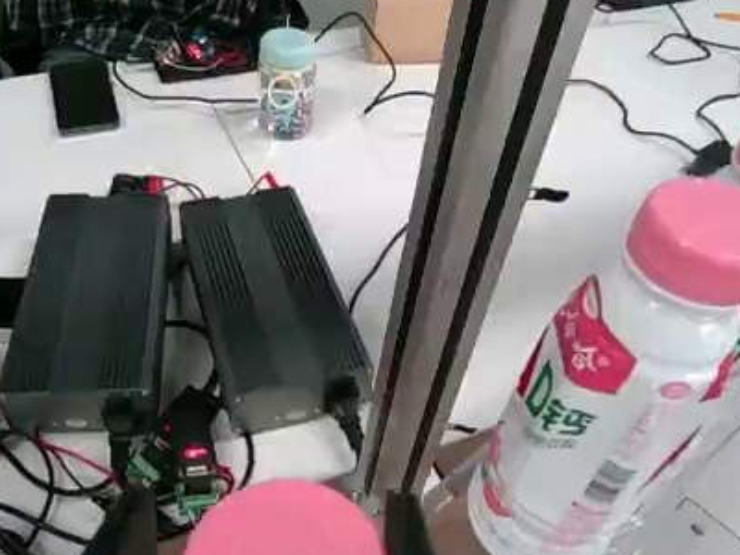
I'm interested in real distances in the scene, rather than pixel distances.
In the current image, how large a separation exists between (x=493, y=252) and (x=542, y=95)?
0.286 ft

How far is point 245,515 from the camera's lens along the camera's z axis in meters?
0.13

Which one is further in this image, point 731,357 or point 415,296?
point 415,296

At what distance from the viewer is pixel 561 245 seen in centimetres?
81.5

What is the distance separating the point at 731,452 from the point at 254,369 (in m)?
0.34

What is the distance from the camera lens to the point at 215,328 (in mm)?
601

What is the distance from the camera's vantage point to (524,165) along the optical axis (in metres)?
0.32

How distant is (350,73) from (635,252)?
86.0cm

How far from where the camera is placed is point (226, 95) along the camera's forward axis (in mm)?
960

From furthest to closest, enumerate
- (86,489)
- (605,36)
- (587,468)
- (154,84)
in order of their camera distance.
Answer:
(605,36) > (154,84) > (86,489) > (587,468)

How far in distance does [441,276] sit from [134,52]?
3.706ft

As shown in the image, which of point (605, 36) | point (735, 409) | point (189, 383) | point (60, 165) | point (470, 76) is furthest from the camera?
point (605, 36)

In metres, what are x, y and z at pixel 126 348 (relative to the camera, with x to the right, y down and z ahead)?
(-0.200, 0.059, 0.575)

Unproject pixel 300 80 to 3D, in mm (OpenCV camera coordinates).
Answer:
(-83, -232, 847)

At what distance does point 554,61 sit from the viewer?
28.9 centimetres

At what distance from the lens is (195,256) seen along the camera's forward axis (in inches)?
25.93

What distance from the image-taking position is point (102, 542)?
0.390 feet

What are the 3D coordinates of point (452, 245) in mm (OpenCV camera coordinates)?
(39, -15, 347)

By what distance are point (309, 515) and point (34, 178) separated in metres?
0.78

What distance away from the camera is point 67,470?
548mm

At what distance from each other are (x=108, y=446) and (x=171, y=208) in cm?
30.1

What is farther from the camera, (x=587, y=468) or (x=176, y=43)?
(x=176, y=43)

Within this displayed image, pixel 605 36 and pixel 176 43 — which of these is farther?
pixel 605 36
